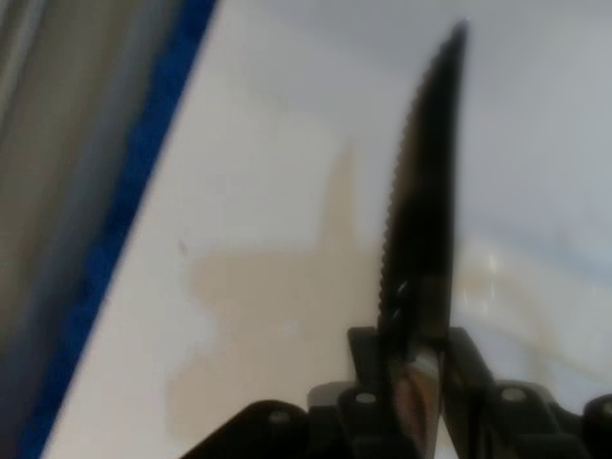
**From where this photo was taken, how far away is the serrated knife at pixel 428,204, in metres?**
0.165 m

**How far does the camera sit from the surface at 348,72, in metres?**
0.341 m

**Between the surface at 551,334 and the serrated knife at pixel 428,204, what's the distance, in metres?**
0.173 m

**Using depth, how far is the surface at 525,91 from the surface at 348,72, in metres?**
0.073 m

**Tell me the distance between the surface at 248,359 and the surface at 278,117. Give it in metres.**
0.109 m

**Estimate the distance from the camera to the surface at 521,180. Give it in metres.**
0.324 m

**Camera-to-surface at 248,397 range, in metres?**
0.349 m

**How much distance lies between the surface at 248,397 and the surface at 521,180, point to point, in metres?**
0.149 m

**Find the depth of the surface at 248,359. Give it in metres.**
0.350 m

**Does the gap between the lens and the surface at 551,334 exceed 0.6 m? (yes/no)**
No

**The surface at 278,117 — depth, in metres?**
0.348 m

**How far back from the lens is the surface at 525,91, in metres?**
0.324 m

